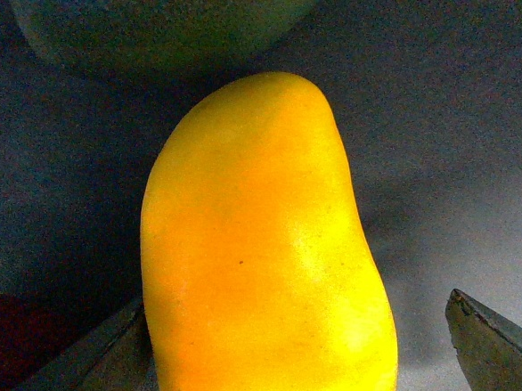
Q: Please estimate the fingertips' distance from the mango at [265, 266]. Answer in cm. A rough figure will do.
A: 3cm
